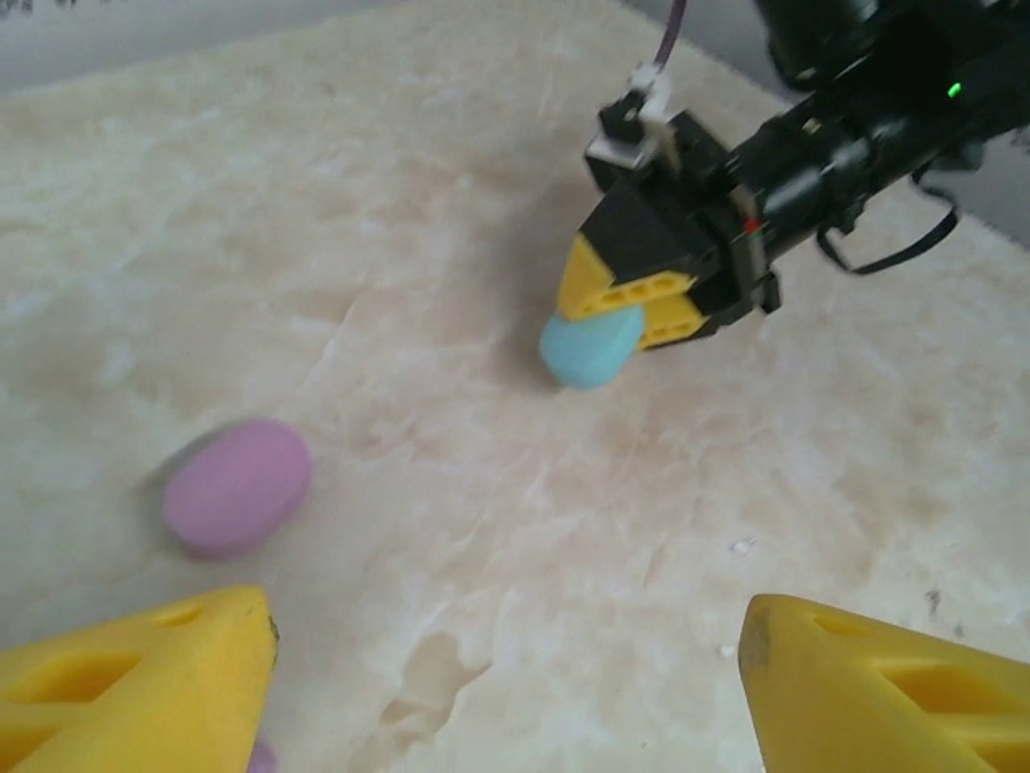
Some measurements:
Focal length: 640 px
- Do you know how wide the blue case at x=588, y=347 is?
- ~3.3 centimetres
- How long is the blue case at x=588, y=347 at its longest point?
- ~4.7 centimetres
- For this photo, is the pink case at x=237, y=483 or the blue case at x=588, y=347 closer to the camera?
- the pink case
